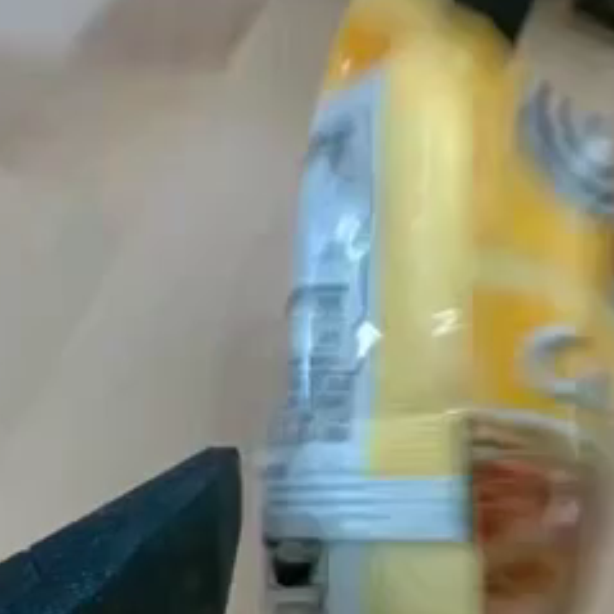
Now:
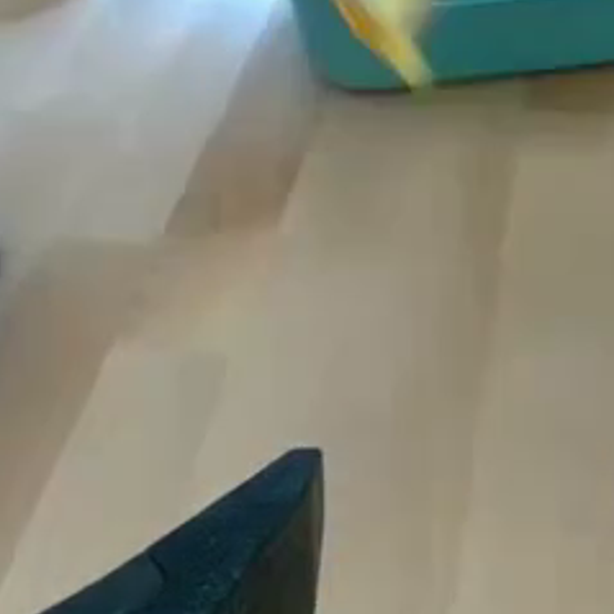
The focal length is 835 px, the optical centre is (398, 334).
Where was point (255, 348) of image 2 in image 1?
[168, 214]
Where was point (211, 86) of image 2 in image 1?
out of view
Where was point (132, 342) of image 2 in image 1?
[10, 173]
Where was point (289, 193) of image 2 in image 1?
[238, 40]
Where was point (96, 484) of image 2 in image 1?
out of view
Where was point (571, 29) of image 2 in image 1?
out of view
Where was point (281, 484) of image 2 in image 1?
on the gripper
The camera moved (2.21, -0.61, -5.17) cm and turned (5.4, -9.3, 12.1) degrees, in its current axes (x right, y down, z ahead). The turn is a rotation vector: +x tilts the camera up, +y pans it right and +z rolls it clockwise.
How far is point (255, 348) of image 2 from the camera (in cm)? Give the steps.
Match in image 1: (168, 214)
Lens distortion: small
Without the rotation = (168, 214) rotated by (-5.4, 9.3, -12.1) degrees = (298, 330)
Shift in x = 298 - 255 = 43 px
Pixels from centre = 298 - 398 = -100 px
Depth = (focal length * move right - pixels from centre * move ahead) / shift = (835 * 2.21 - (-100) * (-5.17)) / 43 = (1845.35 - 517) / 43 = 1328.35 / 43 = 30.9 cm
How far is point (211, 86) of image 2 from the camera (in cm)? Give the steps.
Match in image 1: out of view, so can't triangulate
Estimated depth: about 41.3 cm
